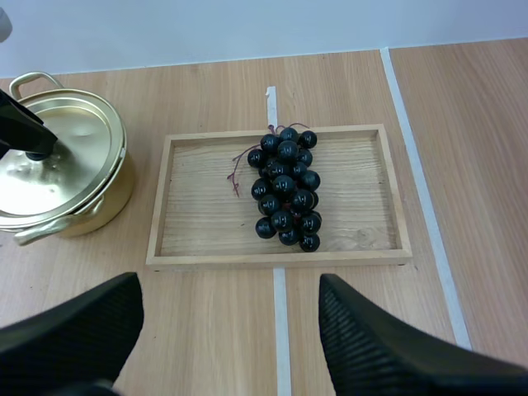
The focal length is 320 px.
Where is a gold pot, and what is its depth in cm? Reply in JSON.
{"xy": [67, 194], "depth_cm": 30.5}
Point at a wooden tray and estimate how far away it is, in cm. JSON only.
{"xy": [202, 230], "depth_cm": 34.8}
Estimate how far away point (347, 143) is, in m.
0.38
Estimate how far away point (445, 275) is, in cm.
31.5
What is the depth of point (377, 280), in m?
0.32
